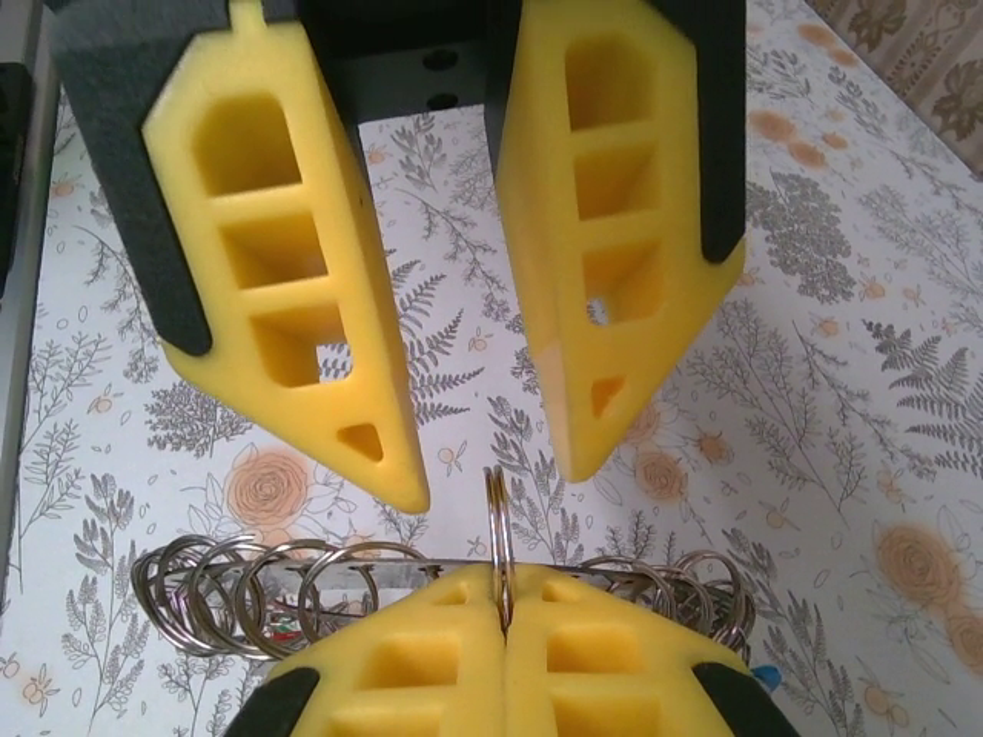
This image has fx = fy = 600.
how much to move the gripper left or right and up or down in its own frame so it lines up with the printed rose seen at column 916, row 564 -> right 22.3 cm; down 15.6 cm
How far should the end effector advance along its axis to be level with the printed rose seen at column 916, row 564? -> 17.0 cm
